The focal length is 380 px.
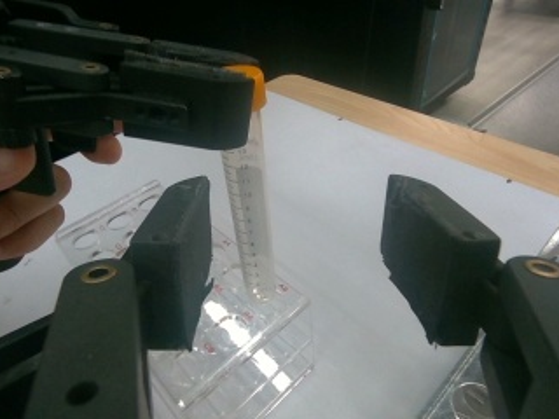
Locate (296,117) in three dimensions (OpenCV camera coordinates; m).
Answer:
(0.020, -0.116, 0.482)

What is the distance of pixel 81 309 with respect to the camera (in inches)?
2.39

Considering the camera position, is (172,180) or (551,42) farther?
(551,42)

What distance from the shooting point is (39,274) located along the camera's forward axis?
1.030ft

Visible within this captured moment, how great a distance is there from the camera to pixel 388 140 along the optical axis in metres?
0.426

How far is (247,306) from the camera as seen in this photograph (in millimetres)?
192

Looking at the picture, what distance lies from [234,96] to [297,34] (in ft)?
4.848

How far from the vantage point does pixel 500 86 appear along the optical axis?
80.01 inches

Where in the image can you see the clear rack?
[238,336]

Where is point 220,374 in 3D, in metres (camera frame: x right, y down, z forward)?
(-0.026, 0.072, 0.166)

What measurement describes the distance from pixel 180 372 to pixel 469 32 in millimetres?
1958

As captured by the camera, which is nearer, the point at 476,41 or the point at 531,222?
the point at 531,222

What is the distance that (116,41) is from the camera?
0.137m

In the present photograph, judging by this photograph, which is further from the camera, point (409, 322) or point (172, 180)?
point (172, 180)

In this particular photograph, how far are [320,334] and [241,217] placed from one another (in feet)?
0.453

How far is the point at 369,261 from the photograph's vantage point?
30.0 cm

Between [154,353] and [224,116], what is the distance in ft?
0.417

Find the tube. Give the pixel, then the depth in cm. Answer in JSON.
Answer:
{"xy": [250, 210], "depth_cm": 14.9}

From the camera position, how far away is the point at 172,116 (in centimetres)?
11.3
